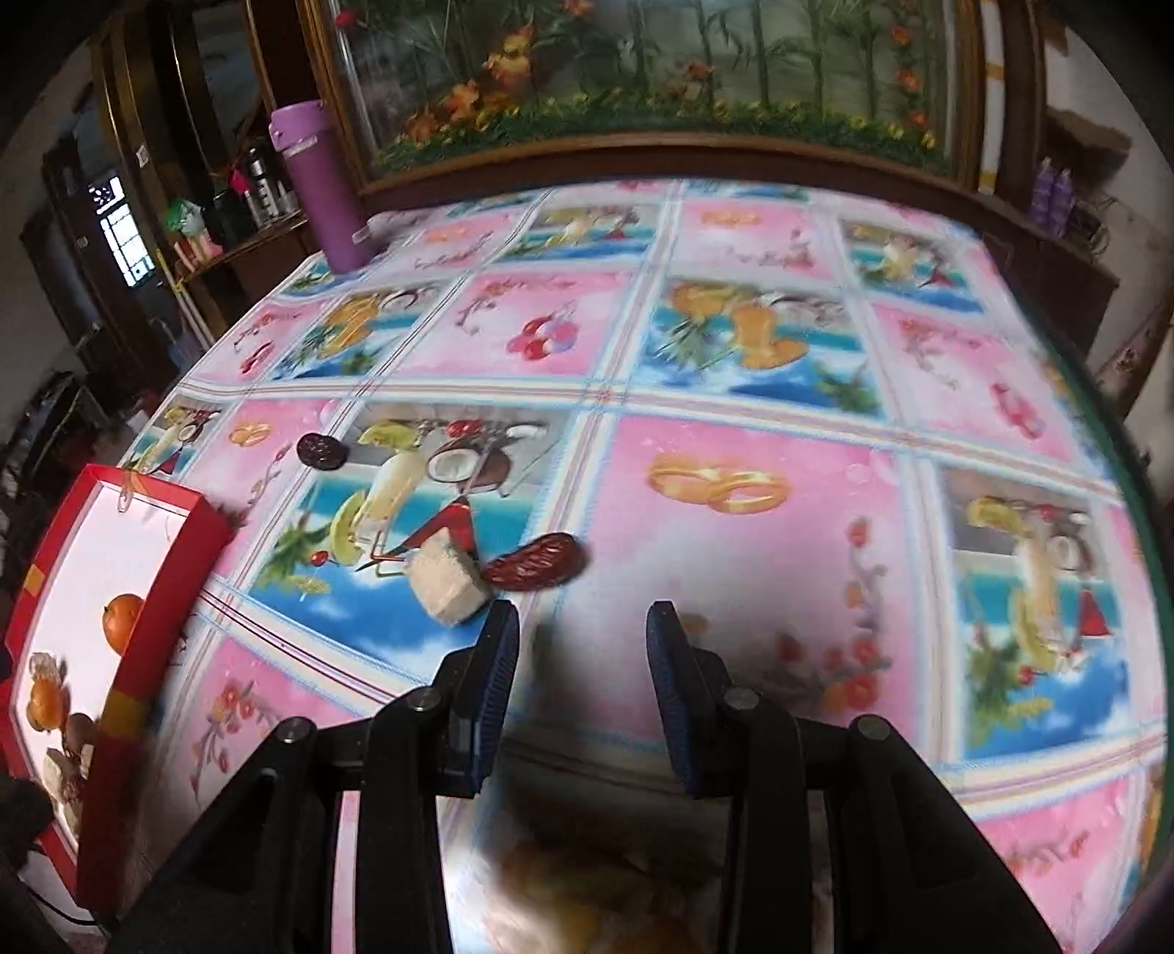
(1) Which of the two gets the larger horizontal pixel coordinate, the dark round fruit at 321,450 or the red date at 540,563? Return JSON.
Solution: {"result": "the red date"}
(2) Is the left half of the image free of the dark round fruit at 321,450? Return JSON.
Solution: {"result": "no"}
